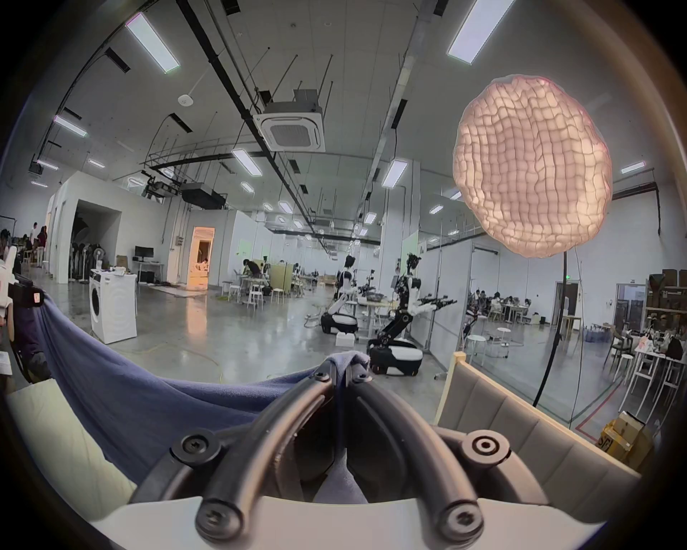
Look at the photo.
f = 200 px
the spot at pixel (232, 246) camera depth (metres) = 6.16
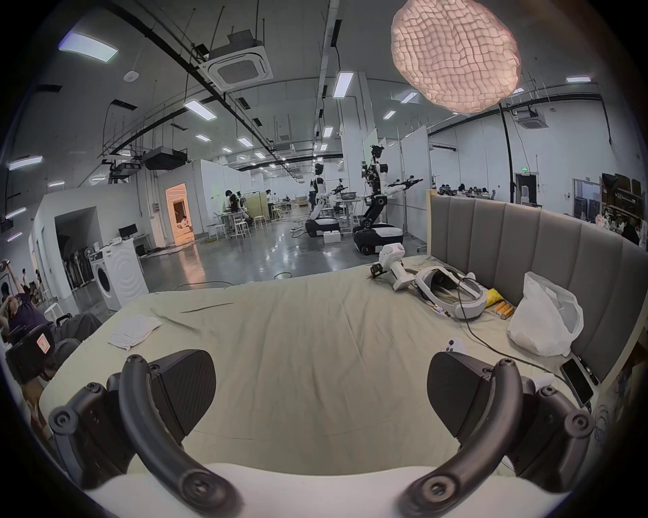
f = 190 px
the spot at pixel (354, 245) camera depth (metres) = 3.11
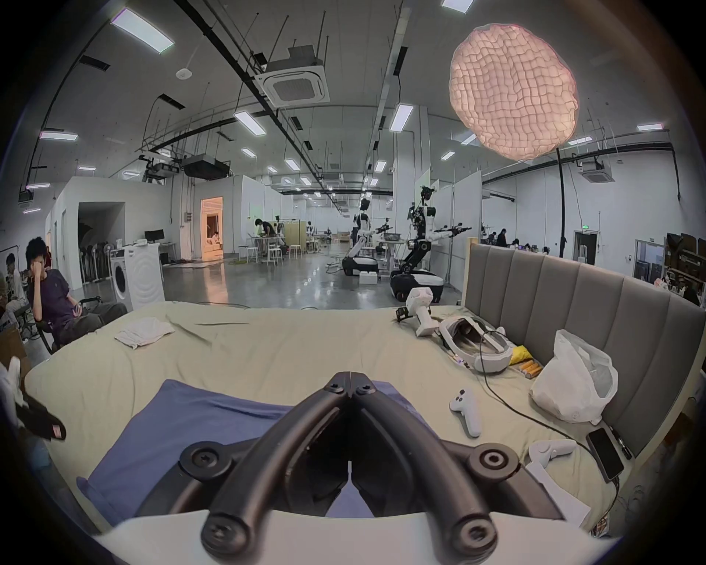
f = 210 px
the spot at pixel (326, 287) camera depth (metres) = 3.35
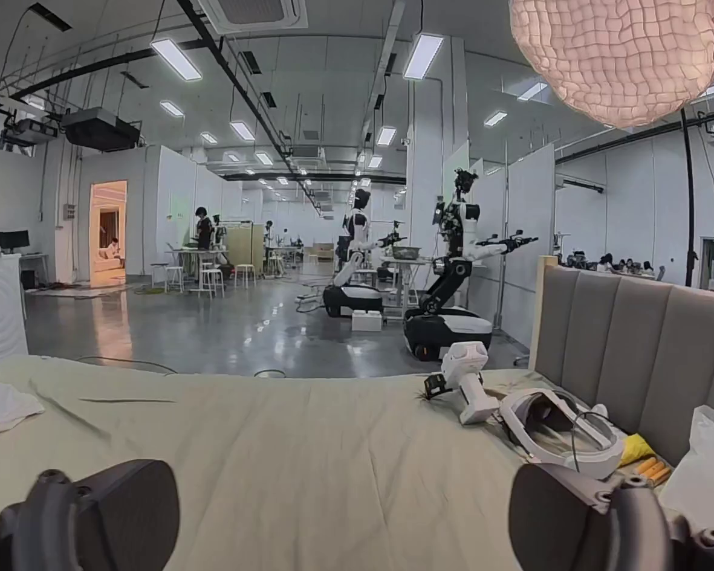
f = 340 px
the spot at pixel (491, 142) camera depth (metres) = 6.84
